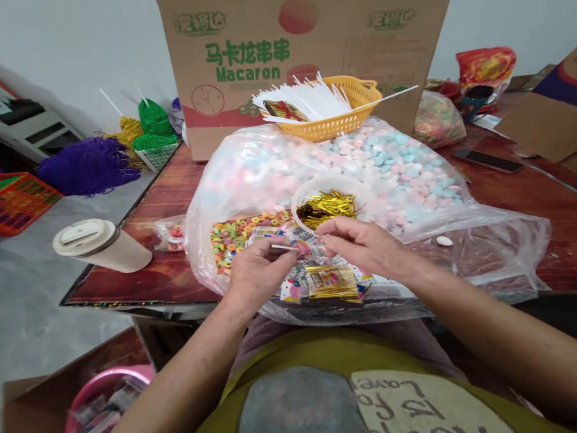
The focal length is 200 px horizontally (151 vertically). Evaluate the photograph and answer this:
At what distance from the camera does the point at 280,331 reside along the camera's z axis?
380mm

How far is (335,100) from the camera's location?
0.49 metres

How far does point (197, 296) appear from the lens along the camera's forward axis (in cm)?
36.0

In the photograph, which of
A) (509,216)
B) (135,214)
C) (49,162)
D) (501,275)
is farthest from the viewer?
(49,162)

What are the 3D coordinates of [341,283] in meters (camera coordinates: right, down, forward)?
(0.090, 0.153, 0.351)

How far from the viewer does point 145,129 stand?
154.3 cm

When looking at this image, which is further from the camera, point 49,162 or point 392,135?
point 49,162

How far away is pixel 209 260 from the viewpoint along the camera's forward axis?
285 millimetres

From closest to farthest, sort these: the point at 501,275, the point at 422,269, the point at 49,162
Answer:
the point at 422,269
the point at 501,275
the point at 49,162

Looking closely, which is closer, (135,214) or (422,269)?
(422,269)

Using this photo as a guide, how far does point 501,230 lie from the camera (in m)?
0.42

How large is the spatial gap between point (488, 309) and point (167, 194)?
69.2cm

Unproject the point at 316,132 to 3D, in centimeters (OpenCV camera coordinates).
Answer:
(6.0, -23.9, 44.2)

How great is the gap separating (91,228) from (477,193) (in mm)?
845

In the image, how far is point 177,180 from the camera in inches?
24.68

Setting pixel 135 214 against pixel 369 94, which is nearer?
pixel 369 94

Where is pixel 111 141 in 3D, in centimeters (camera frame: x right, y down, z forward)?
(-154.8, -86.1, 164.8)

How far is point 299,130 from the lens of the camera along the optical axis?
0.43 m

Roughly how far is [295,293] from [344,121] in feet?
1.51

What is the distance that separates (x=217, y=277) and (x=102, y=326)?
1231mm

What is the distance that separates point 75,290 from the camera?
14.91 inches

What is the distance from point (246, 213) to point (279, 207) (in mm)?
77

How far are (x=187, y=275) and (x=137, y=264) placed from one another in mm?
99
